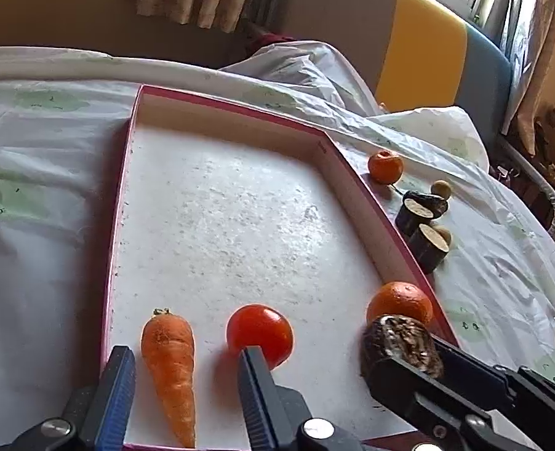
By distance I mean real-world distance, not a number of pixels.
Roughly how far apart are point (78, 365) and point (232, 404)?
0.067m

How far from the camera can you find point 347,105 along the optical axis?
0.916 meters

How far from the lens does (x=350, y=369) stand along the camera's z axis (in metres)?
0.189

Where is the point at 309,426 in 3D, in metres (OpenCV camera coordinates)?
(0.009, 0.045, 0.078)

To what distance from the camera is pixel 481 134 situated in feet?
4.762

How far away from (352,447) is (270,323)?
0.292 feet

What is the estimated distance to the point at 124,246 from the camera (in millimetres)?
189

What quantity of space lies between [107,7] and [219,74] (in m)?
0.902

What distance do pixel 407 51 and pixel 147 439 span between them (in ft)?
4.453

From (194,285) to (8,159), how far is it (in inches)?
6.25

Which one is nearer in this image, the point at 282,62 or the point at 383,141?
the point at 383,141

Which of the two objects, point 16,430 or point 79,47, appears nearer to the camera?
point 16,430

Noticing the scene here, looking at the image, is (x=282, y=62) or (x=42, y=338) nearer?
(x=42, y=338)

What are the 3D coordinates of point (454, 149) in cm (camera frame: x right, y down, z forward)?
(41.6, -17.7, 79.6)

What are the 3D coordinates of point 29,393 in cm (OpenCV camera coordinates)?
(-9.3, 6.5, 11.2)

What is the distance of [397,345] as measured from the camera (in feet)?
0.501

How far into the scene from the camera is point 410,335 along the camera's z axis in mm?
159

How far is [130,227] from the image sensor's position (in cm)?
20.2

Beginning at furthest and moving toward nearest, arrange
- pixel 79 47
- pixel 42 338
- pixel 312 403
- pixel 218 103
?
pixel 79 47 → pixel 218 103 → pixel 312 403 → pixel 42 338

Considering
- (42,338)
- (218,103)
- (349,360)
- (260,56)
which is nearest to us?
(42,338)

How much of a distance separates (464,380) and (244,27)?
3.884 ft

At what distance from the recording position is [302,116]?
46.9 centimetres

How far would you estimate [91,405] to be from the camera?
76mm
